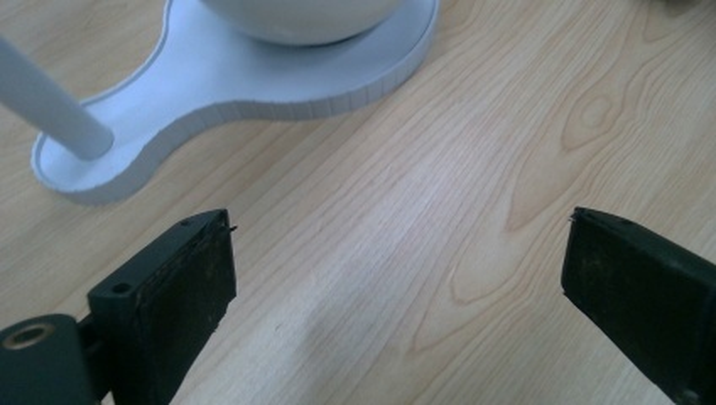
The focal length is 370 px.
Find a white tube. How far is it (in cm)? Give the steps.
Position in the image: (32, 97)
Opposite edges: (30, 122), (59, 87)
Span in the image = sqrt((59 - 30)^2 + (122 - 87)^2) = 45 px
True span: about 1.9 cm
Distance from the camera = focal length * true span / span in the image = 370 * 1.9 / 45 = 15.6 cm
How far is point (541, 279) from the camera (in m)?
0.160
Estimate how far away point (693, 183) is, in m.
0.176
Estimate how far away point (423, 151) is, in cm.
19.0
